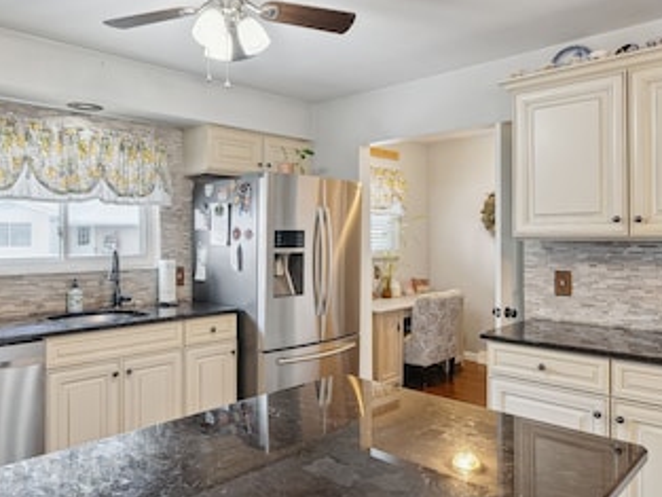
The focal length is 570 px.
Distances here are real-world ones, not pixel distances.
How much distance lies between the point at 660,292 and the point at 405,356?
2742 mm

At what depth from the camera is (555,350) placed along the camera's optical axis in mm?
2492

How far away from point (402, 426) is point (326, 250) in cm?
245

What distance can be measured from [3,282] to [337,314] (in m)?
2.02

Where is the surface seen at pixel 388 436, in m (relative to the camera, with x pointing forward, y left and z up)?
(1.23, -0.12, -0.41)

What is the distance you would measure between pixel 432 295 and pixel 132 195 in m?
3.05

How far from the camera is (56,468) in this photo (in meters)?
1.05

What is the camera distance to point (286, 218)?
3503 millimetres

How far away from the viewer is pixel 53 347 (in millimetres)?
2645

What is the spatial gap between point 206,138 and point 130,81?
2.02 ft

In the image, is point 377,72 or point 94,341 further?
point 377,72

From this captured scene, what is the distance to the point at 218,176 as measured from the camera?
386cm

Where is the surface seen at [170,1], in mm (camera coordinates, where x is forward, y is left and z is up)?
(2454, 717, 1096)

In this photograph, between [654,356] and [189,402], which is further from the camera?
[189,402]

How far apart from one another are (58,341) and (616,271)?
9.07 ft

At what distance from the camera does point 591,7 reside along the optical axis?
2.59 metres

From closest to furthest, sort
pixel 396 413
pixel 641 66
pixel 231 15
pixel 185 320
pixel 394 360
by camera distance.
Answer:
pixel 396 413 < pixel 231 15 < pixel 641 66 < pixel 185 320 < pixel 394 360

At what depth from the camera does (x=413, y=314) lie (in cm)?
520

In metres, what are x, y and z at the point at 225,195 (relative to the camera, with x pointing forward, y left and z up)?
(3.62, 0.69, 0.34)

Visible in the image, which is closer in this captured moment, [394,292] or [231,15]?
[231,15]

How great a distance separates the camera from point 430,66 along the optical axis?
343 cm

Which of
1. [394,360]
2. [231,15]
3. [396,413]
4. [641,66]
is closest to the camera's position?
[396,413]

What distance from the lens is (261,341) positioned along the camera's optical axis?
134 inches
